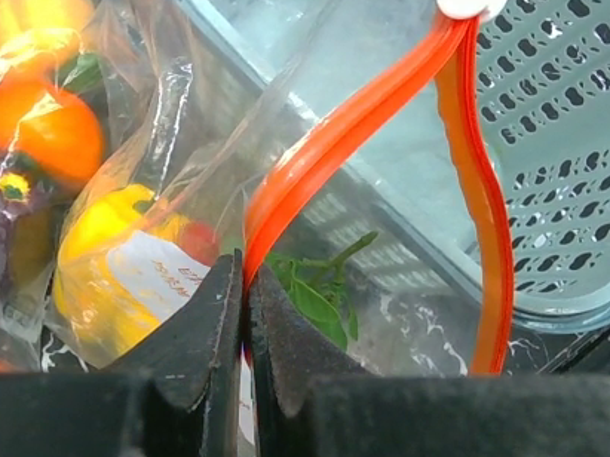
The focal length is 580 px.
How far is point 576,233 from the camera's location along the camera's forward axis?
1.131 feet

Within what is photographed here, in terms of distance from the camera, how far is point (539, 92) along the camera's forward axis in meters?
0.403

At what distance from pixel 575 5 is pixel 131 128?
0.902 ft

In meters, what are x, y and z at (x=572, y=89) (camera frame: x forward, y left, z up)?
(0.401, -0.178, 0.093)

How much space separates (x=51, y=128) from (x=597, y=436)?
1.113 ft

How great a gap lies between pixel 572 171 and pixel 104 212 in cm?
30.5

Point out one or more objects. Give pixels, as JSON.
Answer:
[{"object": "zip-top bag", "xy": [382, 120]}]

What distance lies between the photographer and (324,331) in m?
0.409

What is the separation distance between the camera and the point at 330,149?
0.422 ft

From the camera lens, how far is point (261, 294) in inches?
4.61

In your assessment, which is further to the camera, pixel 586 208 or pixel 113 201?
pixel 586 208

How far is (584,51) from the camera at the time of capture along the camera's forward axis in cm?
36.3

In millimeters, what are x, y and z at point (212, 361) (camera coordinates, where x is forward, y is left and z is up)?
(83, 13, -19)

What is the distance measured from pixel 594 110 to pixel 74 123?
1.079ft

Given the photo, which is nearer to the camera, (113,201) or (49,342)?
(113,201)

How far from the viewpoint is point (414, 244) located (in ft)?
0.887

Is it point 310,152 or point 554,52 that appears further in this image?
point 554,52

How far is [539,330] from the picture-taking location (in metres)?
0.269
